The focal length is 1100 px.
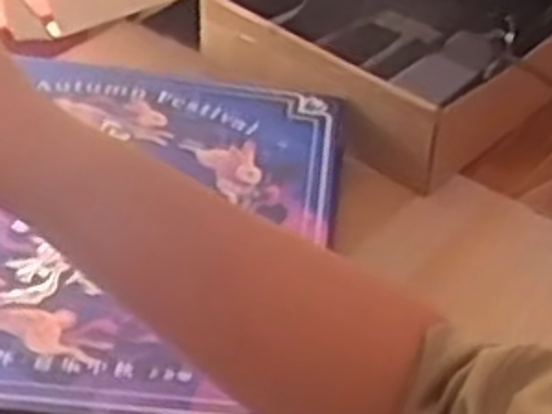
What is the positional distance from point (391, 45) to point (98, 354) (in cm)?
35.3

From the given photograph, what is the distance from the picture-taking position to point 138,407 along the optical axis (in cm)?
60.6

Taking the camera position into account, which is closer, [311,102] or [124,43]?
[311,102]

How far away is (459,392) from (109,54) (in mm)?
647

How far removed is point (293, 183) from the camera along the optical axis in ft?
2.452

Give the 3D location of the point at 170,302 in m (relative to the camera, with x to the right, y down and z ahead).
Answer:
(-0.043, 0.039, 0.460)

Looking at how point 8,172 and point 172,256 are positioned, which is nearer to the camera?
point 8,172

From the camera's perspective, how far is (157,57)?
0.990 metres

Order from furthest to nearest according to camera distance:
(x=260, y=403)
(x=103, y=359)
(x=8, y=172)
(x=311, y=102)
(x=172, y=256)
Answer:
(x=311, y=102) > (x=103, y=359) > (x=260, y=403) > (x=172, y=256) > (x=8, y=172)

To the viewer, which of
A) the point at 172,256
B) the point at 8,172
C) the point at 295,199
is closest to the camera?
the point at 8,172

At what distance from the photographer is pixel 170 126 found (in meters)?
0.789

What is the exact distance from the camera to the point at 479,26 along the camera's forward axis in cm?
88.9

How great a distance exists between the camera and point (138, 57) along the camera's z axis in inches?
39.58

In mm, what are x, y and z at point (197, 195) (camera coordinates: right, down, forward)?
(-31, -5, 446)

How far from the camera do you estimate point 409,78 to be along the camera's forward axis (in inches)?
32.85

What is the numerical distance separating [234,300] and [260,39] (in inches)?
16.56

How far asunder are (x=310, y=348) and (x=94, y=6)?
61.3 centimetres

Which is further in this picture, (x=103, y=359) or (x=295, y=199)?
(x=295, y=199)

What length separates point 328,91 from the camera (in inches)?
31.83

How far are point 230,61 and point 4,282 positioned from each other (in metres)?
0.307

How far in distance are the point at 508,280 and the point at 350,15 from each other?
0.253m

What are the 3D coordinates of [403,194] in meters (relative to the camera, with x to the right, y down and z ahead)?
(0.096, -0.010, 0.823)

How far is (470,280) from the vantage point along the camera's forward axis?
2.520 feet
